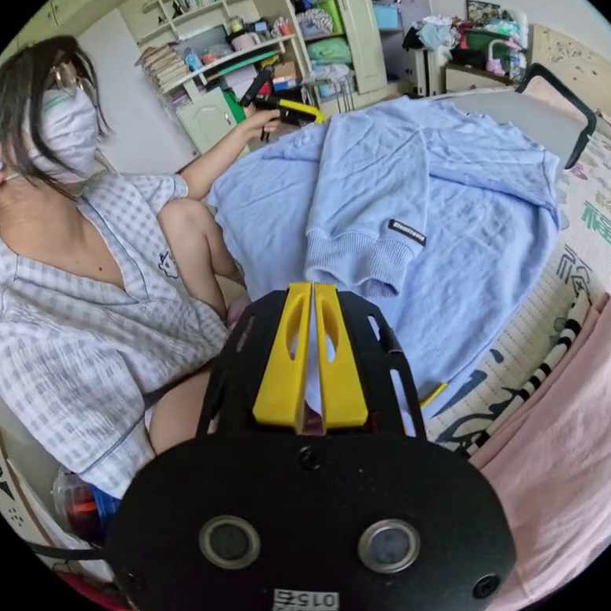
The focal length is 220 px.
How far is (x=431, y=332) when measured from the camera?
19.8 cm

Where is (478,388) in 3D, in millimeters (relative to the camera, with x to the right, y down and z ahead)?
(176, 89, 176)

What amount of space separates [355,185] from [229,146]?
15.99 inches

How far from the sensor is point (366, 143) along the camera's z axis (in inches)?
14.27

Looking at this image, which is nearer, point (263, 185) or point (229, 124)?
point (263, 185)

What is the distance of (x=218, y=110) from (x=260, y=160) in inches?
74.55

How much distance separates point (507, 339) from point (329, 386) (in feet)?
0.811

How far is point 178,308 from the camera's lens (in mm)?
476

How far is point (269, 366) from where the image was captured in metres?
0.076

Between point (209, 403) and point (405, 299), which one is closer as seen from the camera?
point (209, 403)

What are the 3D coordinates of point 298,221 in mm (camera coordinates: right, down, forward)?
(-11, -130, 324)

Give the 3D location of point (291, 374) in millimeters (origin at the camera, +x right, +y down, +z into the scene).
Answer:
(-5, 24, 73)

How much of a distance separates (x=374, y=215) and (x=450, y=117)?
1.741 ft

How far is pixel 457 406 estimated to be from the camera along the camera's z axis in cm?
17.7

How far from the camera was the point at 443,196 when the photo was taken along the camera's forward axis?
0.270 metres

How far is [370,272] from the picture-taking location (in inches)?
8.56

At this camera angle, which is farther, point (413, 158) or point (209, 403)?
point (413, 158)

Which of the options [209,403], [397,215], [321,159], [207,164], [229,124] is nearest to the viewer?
[209,403]

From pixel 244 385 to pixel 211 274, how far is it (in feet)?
2.085

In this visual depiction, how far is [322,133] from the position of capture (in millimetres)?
428

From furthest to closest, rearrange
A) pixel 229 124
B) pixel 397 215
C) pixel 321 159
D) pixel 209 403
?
pixel 229 124 > pixel 321 159 > pixel 397 215 > pixel 209 403

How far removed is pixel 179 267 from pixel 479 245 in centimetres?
64.2

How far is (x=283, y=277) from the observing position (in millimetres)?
289
